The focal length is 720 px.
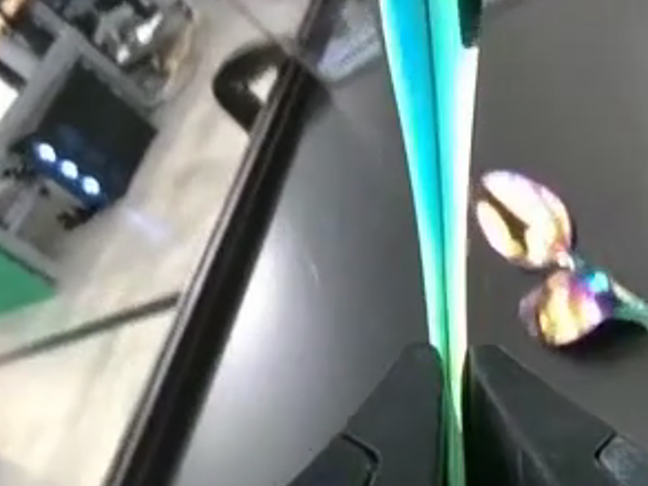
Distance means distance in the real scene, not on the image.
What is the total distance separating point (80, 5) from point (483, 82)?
3.741 m

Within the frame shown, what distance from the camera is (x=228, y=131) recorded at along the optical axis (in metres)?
2.741

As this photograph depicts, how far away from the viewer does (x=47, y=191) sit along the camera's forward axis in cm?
323.1

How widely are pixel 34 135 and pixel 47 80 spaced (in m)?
0.287

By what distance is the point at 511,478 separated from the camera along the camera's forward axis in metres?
0.074

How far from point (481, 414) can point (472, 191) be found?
295 mm

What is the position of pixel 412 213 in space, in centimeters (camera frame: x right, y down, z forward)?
(5.0, -1.6, 39.5)

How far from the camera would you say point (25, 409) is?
253.7 centimetres

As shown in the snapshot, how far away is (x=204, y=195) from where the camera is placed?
8.414ft

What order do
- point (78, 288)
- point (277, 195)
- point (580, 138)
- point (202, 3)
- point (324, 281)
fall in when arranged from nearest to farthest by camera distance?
point (580, 138)
point (324, 281)
point (277, 195)
point (78, 288)
point (202, 3)

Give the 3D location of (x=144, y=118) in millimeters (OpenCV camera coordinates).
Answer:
(-786, -555, 3282)

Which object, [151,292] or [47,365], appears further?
[47,365]

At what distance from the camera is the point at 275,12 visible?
1.807 ft

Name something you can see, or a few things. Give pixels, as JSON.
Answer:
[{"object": "iridescent teal utensil", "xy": [427, 182]}]

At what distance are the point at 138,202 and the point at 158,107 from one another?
70.4 centimetres

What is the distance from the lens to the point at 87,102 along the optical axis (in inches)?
120.05

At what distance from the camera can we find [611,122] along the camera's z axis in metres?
0.329

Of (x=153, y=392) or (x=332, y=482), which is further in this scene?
(x=153, y=392)
